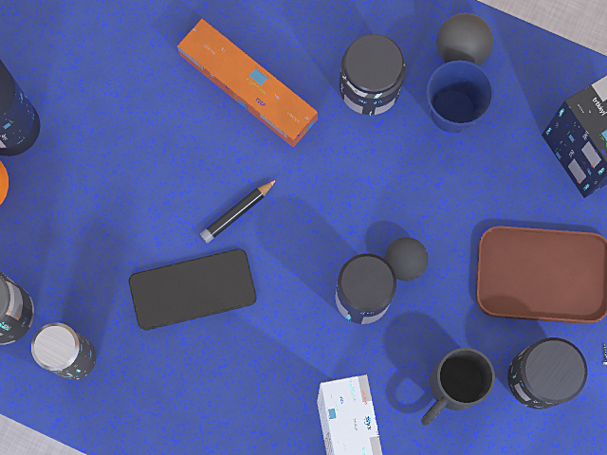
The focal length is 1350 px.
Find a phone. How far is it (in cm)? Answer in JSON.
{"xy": [192, 289], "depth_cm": 162.5}
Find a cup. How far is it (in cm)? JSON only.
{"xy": [459, 95], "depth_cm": 167.7}
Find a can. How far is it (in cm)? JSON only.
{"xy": [547, 373], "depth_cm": 150.5}
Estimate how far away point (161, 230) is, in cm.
164.8
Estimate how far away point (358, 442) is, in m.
1.31
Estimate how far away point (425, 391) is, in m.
1.61
